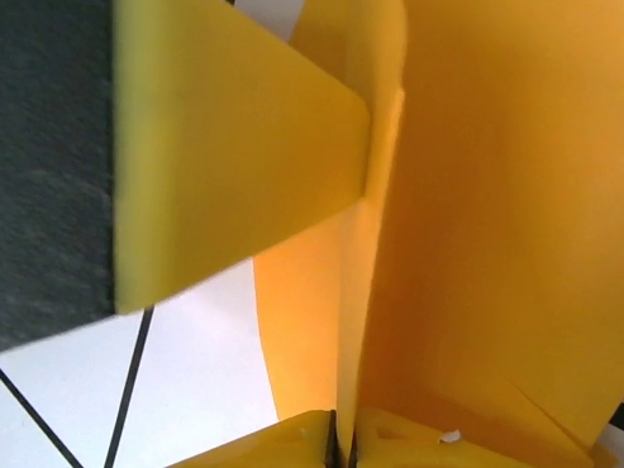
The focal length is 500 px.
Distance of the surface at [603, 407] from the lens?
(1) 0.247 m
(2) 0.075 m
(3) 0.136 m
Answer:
2
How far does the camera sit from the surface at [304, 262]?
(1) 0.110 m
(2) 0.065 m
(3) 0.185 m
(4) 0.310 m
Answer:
1
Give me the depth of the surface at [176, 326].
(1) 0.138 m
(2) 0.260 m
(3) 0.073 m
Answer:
1
